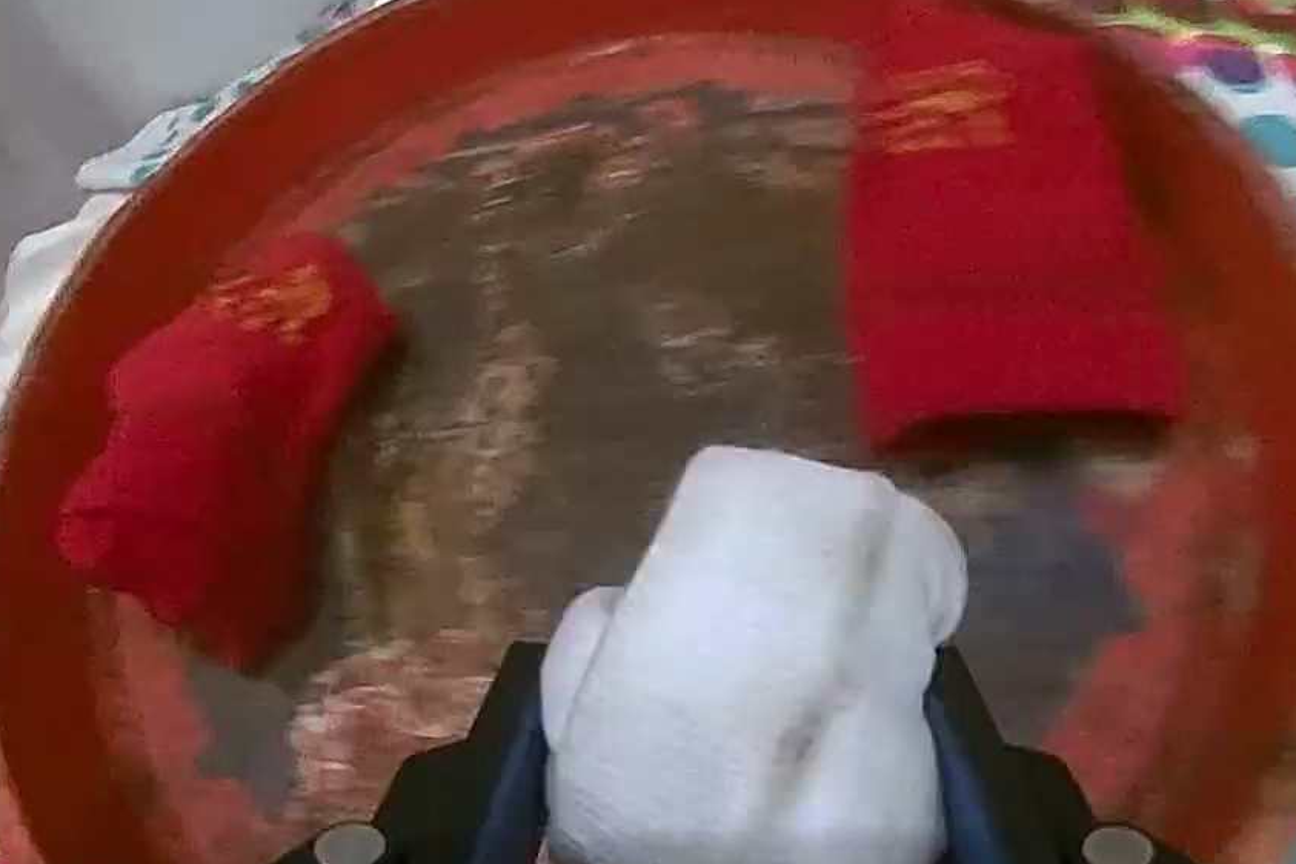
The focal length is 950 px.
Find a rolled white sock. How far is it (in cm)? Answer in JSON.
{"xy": [764, 692], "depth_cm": 9.1}
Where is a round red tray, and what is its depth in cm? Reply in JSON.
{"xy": [165, 216], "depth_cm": 24.2}
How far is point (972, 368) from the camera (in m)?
0.175
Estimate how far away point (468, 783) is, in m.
0.083
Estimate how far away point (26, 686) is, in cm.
16.4
